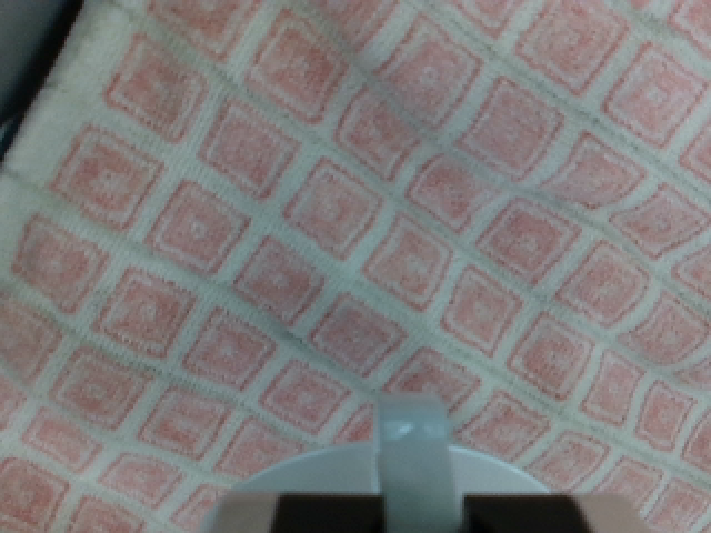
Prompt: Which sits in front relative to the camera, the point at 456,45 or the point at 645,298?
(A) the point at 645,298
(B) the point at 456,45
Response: (B)

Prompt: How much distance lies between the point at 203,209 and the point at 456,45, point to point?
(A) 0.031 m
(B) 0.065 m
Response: (B)

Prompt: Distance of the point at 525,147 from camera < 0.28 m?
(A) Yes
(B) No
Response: (A)

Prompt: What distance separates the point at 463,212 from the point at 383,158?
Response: 0.023 m

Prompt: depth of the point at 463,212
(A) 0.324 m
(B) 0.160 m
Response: (B)

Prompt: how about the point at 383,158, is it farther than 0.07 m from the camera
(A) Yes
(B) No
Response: (A)

